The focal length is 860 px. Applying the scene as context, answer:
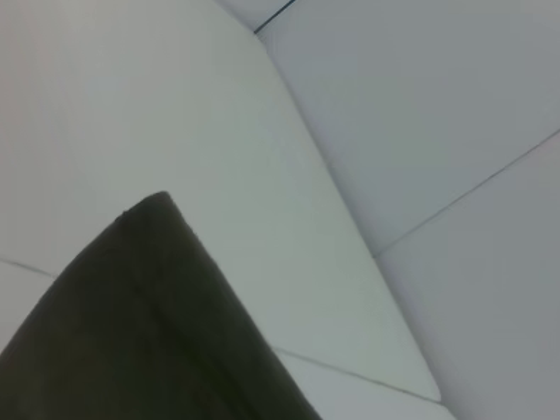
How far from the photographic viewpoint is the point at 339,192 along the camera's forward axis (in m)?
1.09

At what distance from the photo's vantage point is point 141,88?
731 mm

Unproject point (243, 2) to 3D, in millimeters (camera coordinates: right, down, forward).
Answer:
(-49, -275, 1155)

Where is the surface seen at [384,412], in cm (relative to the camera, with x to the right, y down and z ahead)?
(9.2, 17.7, 75.3)

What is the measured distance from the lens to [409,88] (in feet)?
3.53

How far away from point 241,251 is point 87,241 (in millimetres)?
212

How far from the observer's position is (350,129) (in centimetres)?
110.4

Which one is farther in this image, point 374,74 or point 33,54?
point 374,74

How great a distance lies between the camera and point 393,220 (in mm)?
1037

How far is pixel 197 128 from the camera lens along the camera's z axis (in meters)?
0.79

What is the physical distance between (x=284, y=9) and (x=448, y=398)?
57.8cm

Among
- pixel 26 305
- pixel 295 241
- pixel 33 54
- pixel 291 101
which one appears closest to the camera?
pixel 26 305

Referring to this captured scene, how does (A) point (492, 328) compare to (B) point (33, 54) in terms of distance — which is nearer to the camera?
(B) point (33, 54)

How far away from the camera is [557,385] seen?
2.909 feet

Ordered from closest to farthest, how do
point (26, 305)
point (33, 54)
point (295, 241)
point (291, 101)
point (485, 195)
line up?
point (26, 305)
point (33, 54)
point (295, 241)
point (485, 195)
point (291, 101)

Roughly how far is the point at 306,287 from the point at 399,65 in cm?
41.7

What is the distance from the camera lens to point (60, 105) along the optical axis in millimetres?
586

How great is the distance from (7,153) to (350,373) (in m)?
0.37

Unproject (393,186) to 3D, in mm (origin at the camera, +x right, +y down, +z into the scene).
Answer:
(137, -28, 1049)

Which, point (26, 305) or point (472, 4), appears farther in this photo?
point (472, 4)

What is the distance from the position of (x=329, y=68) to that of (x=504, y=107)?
24.9 cm

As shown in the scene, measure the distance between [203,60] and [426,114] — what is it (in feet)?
0.94

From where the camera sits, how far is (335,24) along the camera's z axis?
3.809 feet
